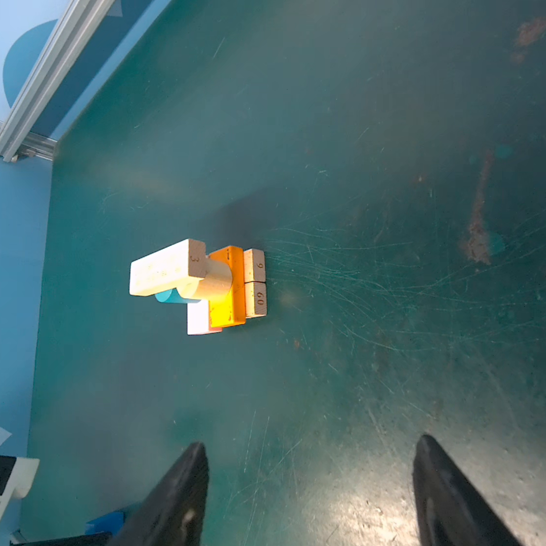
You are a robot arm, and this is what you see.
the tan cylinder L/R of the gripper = left
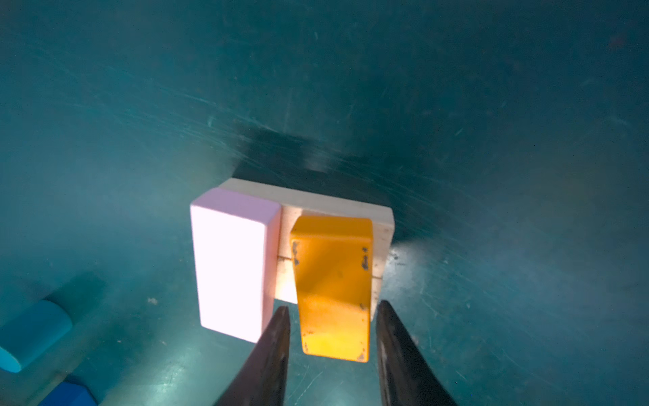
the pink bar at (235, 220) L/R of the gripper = left
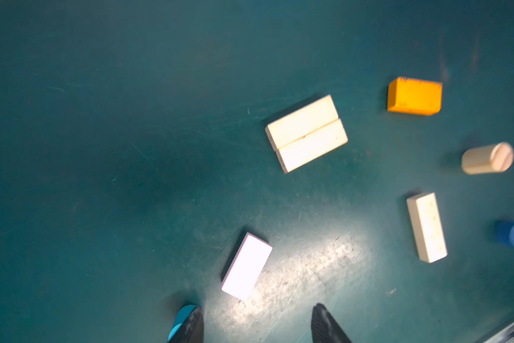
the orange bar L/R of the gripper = right
